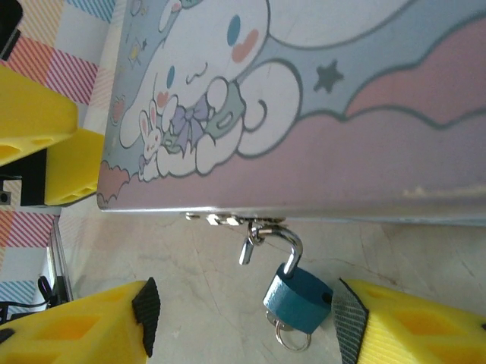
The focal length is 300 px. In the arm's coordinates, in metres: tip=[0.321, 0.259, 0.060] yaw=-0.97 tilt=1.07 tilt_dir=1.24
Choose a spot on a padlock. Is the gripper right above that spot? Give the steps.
Padlock: pixel (298, 302)
Where the gripper would land: (309, 291)
Offset right in the image ~ -0.005 m
Offset up in the image ~ -0.004 m
Image right, in the arm's axes = (cos(yaw), sin(yaw)) = (cos(-0.97), sin(-0.97)) = (0.565, -0.825)
Image up, in the arm's axes = (-sin(yaw), cos(yaw)) = (0.825, 0.565)
Move = offset right * image right + offset up * image up = -0.005 * (0.565, -0.825) + (-0.004) * (0.825, 0.565) = (-0.006, 0.002) m
Goal = tip + move = (0.321, 0.259) + (-0.006, 0.002) = (0.315, 0.261) m
Distance to move = sqrt((-0.006)**2 + 0.002**2) = 0.006 m
Lined up (within 0.02 m)? 0.006 < 0.02, so yes
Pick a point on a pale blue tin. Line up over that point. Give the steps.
Pale blue tin: pixel (341, 114)
Where the gripper would land: (309, 291)
Offset right in the image ~ 0.053 m
Offset up in the image ~ 0.029 m
Image right, in the arm's axes = (cos(yaw), sin(yaw)) = (cos(-0.97), sin(-0.97)) = (0.565, -0.825)
Image up, in the arm's axes = (-sin(yaw), cos(yaw)) = (0.825, 0.565)
Move = offset right * image right + offset up * image up = 0.053 * (0.565, -0.825) + 0.029 * (0.825, 0.565) = (0.054, -0.027) m
Goal = tip + move = (0.321, 0.259) + (0.054, -0.027) = (0.375, 0.232) m
Distance to move = sqrt(0.054**2 + (-0.027)**2) = 0.060 m
Lined up before the move (within 0.02 m)? 0.060 >= 0.02, so no
